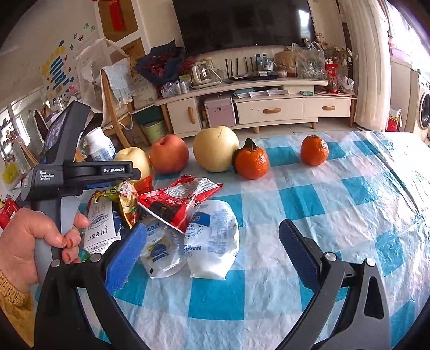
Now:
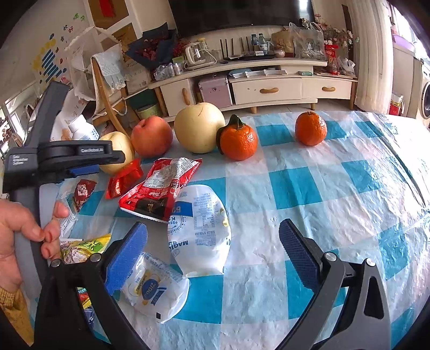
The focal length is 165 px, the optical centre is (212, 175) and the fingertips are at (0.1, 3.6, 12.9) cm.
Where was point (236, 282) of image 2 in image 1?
[256, 282]
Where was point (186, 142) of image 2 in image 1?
[204, 162]
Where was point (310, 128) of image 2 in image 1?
[314, 150]
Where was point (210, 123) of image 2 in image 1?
[228, 145]
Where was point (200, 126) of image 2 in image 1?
[218, 148]
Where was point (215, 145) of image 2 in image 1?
[230, 165]
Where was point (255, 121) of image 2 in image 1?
[264, 143]
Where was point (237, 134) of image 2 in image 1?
[252, 156]
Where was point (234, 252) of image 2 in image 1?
[252, 257]
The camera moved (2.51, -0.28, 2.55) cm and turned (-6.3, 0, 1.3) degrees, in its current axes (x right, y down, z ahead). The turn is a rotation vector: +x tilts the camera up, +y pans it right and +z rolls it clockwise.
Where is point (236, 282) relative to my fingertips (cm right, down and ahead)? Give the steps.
In image 1: (256, 282)
Lens distortion: too large to triangulate
Depth ≈ 12.1 cm
Right of the camera ≈ 2.1 cm
Down from the camera ≈ 9.3 cm
From the fingertips = (right, down, depth) − fingertips = (2.1, 9.3, 12.1) − (0.1, 3.6, 12.9) = (2.0, 5.7, -0.8) cm
Between the fingers? no
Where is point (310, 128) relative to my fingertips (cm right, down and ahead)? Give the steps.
In image 1: (314, 150)
Lens distortion: too large to triangulate
Depth ≈ 19.5 cm
Right of the camera ≈ 13.8 cm
Down from the camera ≈ -6.7 cm
From the fingertips = (right, down, depth) − fingertips = (13.8, -6.7, 19.5) − (0.1, 3.6, 12.9) = (13.7, -10.3, 6.6) cm
Between the fingers? no
